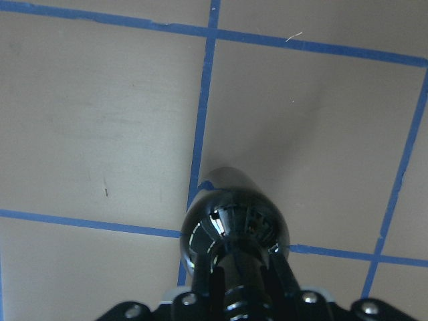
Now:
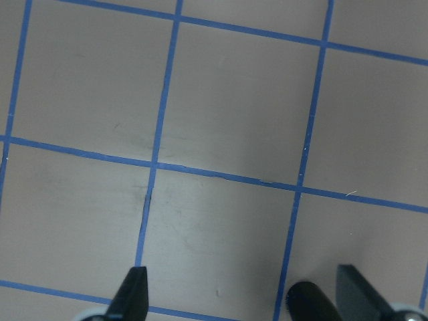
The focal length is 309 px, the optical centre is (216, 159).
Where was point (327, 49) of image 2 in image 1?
out of view
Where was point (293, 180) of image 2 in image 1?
[202, 20]
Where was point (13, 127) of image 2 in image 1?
out of view
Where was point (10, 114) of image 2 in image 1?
out of view
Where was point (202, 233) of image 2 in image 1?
[73, 108]
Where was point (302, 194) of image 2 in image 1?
[217, 41]
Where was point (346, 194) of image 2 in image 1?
[286, 39]
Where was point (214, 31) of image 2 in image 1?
out of view
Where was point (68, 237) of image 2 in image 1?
out of view
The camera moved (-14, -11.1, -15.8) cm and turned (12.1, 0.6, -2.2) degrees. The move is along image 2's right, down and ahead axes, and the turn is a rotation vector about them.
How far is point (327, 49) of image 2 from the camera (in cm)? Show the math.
Match in image 1: out of view, so can't triangulate
Depth by eye ≈ 49.9 cm
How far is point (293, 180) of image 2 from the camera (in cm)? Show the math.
Match in image 1: (202, 20)
Lens distortion: small
With the camera's turn undone = (202, 20) rotated by (-12.1, -0.6, 2.2) degrees = (204, 92)
Disparity in x = 204 - 293 = -89 px
Pixels from centre = 204 - 216 = -12 px
Depth = (focal length * move right - pixels from centre * move ahead) / disparity = (309 * (-14) - (-12) * (-15.8)) / (-89) = (-4326 - 189.6) / (-89) = -4515.6 / (-89) = 50.7 cm
